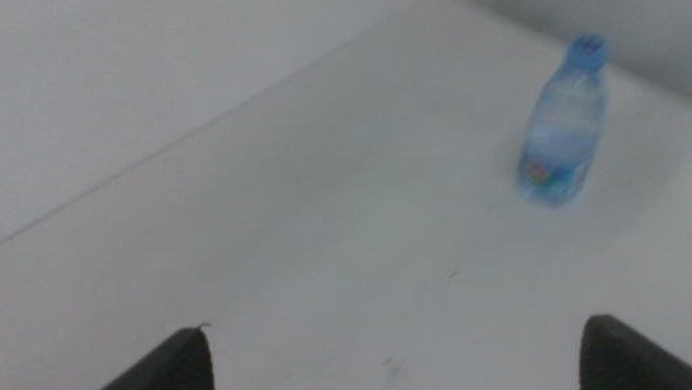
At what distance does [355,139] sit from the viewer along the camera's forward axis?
0.67m

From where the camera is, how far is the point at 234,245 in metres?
0.58

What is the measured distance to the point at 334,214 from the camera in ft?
1.95

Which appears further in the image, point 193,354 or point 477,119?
point 477,119

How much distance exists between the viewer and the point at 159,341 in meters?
0.51

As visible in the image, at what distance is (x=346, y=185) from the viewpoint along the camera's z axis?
0.62m

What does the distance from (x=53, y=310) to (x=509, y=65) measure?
0.57 metres

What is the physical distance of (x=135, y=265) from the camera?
56.9 centimetres

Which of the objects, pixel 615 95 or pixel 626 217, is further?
pixel 615 95

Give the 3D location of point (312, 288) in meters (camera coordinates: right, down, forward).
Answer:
(-0.030, 0.083, 0.534)

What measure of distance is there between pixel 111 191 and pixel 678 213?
1.858 feet

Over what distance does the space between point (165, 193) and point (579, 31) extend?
0.65 meters

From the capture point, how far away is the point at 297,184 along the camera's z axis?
0.63 m

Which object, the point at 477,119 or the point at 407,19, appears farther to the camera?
the point at 407,19

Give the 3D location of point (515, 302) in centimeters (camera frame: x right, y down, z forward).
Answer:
(14.5, 9.3, 50.9)

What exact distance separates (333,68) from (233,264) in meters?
0.32

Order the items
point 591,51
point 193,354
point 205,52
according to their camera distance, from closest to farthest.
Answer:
point 193,354 < point 591,51 < point 205,52

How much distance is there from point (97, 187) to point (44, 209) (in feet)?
0.18

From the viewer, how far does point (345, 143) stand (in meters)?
0.67

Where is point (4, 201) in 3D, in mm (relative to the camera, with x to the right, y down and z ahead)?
(-322, 7, 590)

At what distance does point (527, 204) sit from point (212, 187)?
0.32 m

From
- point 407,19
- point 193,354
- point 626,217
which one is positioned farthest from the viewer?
point 407,19

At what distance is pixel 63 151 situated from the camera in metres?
0.60
